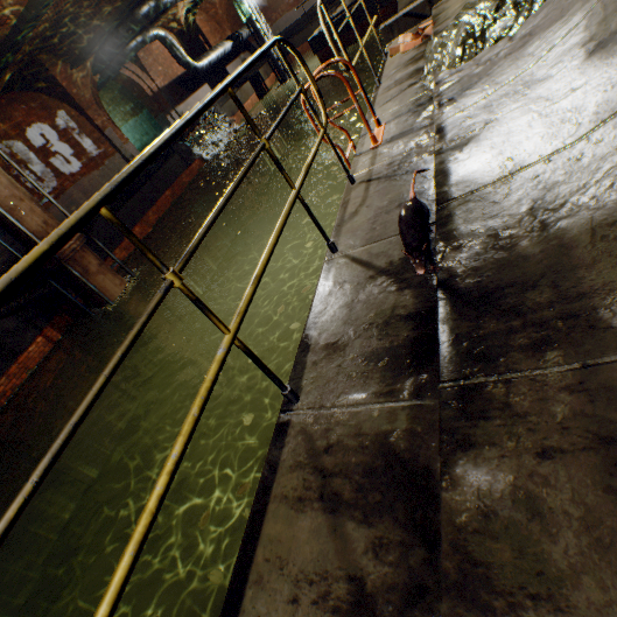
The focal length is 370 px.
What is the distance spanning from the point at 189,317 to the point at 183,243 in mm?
3041

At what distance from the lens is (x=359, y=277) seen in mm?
2414

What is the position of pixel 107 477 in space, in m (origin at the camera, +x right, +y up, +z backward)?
(-5.53, -4.63, -10.11)

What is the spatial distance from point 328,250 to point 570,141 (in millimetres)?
1549

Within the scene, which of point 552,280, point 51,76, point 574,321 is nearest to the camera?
point 574,321

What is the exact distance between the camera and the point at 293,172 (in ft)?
68.9

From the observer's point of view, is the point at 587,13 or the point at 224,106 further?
the point at 224,106

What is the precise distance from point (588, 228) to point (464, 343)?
664 mm

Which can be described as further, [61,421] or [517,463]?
[61,421]

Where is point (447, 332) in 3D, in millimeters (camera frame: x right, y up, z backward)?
(584, -101, -1621)

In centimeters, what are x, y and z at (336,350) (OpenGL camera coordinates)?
(15, -23, -207)

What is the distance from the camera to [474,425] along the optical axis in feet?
4.27

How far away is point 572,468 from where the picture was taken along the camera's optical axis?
1.07 metres

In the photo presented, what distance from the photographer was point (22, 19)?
748 centimetres

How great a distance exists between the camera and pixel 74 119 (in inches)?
550

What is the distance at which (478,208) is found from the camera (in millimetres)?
2048

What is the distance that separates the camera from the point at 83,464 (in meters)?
9.82

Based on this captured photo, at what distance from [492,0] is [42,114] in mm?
15438

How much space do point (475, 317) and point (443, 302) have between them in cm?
19

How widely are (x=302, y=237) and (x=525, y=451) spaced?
49.5 feet

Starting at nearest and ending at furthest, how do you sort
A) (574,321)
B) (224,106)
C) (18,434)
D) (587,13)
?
(574,321)
(587,13)
(18,434)
(224,106)

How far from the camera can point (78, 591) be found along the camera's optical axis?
8.36 m

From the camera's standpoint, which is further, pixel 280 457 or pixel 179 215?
pixel 179 215
